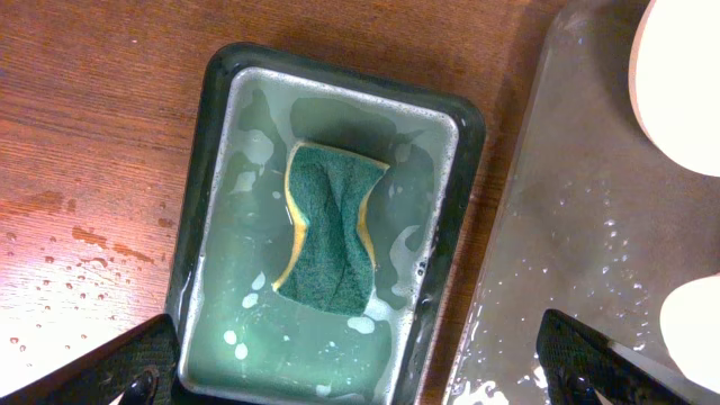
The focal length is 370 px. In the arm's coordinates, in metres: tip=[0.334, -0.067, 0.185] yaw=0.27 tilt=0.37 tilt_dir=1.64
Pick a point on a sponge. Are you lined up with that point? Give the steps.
Sponge: pixel (333, 176)
Where the gripper would land: (342, 228)
Gap right in the image ≈ -0.006 m
Gap up in the image ≈ 0.038 m
Image right, in the arm's axes = (cos(yaw), sin(yaw)) = (cos(0.27), sin(0.27)) = (0.964, 0.267)
Image up, in the arm's axes = (-sin(yaw), cos(yaw)) = (-0.267, 0.964)
Move = gap right * image right + gap up * image up = -0.006 * (0.964, 0.267) + 0.038 * (-0.267, 0.964) = (-0.016, 0.035) m
Target = tip + move = (0.334, -0.067) + (-0.016, 0.035) = (0.318, -0.032) m
Length of the move = sqrt((-0.016)^2 + 0.035^2) = 0.038 m
Lined up (within 0.02 m)? 0.038 >= 0.02, so no
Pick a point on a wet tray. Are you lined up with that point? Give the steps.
Wet tray: pixel (273, 352)
Where the gripper would land: (342, 228)
Gap right in the image ≈ -0.054 m
Gap up in the image ≈ -0.105 m
Image right, in the arm's axes = (cos(yaw), sin(yaw)) = (cos(0.27), sin(0.27)) = (0.964, 0.267)
Image up, in the arm's axes = (-sin(yaw), cos(yaw)) = (-0.267, 0.964)
Move = gap right * image right + gap up * image up = -0.054 * (0.964, 0.267) + (-0.105) * (-0.267, 0.964) = (-0.024, -0.116) m
Target = tip + move = (0.334, -0.067) + (-0.024, -0.116) = (0.310, -0.183) m
Length of the move = sqrt((-0.024)^2 + (-0.116)^2) = 0.118 m
Lined up (within 0.02 m)? 0.118 >= 0.02, so no
